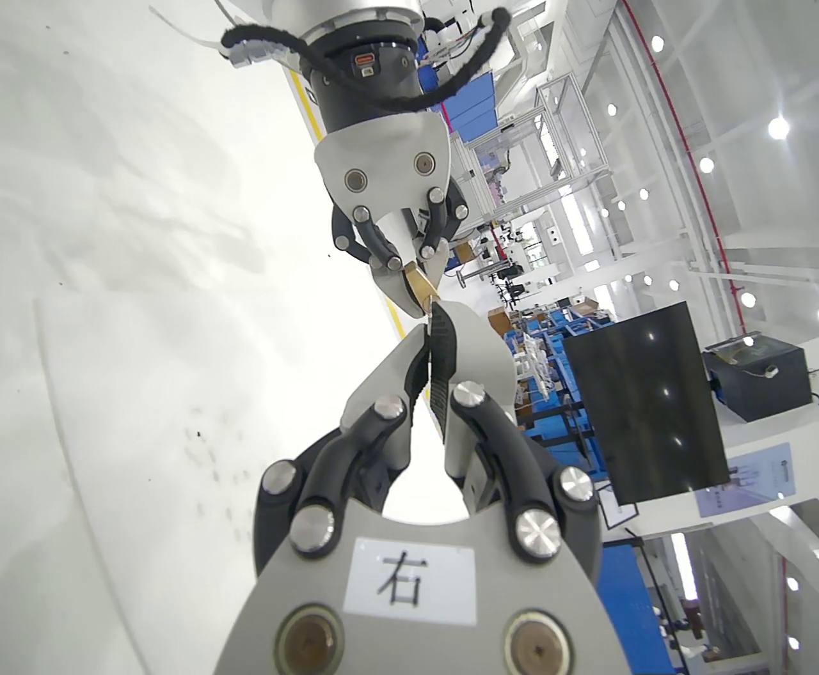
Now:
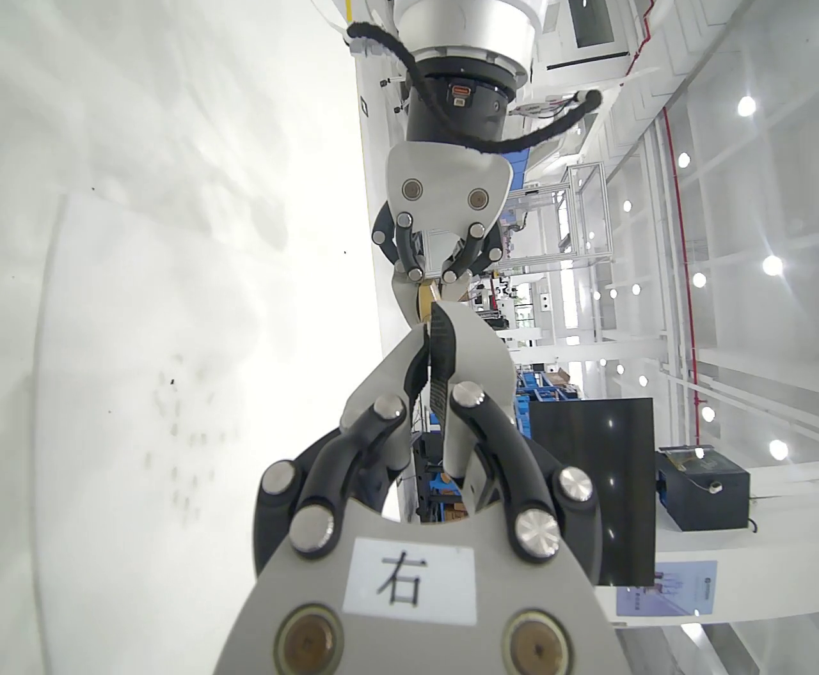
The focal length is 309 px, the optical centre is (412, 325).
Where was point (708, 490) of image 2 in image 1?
[764, 376]
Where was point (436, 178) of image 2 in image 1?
[375, 158]
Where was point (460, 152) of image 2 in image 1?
[389, 122]
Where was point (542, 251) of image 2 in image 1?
[536, 185]
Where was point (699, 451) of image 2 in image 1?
[747, 340]
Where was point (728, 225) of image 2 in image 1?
[721, 99]
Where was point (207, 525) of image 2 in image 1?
hidden
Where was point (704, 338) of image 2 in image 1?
[727, 224]
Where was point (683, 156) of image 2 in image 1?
[656, 39]
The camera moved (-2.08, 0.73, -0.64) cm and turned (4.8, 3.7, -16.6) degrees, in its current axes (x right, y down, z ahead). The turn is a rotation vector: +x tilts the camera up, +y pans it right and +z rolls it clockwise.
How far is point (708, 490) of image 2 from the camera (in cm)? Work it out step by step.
Same point in image 1: (764, 376)
Lens distortion: too large to triangulate
Estimated depth ≈ 202.7 cm
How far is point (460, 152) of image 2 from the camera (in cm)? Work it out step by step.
Same point in image 1: (389, 122)
Lens distortion: small
Without the rotation = (389, 122) rotated by (-4.8, -3.7, 16.6) degrees = (423, 156)
Parallax in x = 423 - 460 = -37 px
Pixels from centre = 423 - 412 = 11 px
Depth = (focal length × move right - pixels from centre × move ahead) / parallax = (309 × (-2.08) - 11 × (-0.64)) / (-37) = (-642.72 - (-7.04)) / (-37) = -635.68 / (-37) = 17.2 cm
